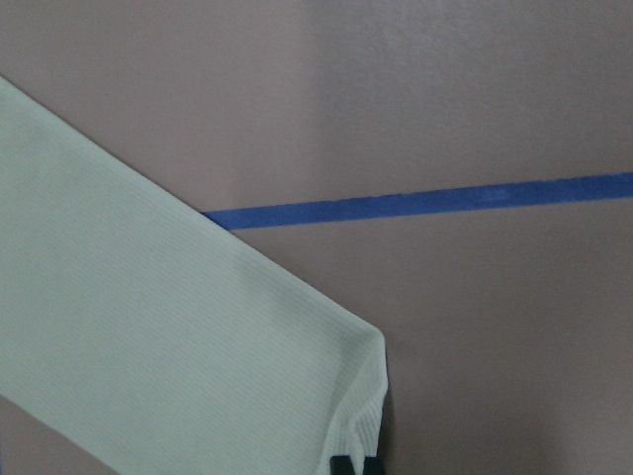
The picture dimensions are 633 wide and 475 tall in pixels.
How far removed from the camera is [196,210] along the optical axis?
0.23 m

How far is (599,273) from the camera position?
187 millimetres

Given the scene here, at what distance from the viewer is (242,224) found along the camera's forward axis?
222 millimetres

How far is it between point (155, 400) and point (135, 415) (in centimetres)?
1.5

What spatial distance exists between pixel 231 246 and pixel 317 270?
0.144 ft

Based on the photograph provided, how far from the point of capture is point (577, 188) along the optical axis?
0.19m

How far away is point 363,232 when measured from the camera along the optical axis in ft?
0.68

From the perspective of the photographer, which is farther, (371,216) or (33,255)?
(33,255)

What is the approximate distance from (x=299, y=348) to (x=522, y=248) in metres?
0.11

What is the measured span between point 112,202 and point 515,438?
22.2 centimetres

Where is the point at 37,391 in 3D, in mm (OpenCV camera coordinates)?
(-154, 85, 250)

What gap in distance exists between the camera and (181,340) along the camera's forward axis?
230 millimetres

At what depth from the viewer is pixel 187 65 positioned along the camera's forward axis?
0.23m

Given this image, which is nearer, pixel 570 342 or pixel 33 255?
pixel 570 342

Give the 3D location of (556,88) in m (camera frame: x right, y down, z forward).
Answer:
(0.099, -0.061, 0.189)

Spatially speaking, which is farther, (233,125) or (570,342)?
(233,125)

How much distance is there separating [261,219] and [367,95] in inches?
2.97

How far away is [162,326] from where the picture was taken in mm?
232

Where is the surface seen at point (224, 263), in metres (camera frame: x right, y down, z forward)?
(-0.046, 0.014, 0.223)

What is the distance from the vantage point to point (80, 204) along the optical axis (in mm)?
242

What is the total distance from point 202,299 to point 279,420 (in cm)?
6.9
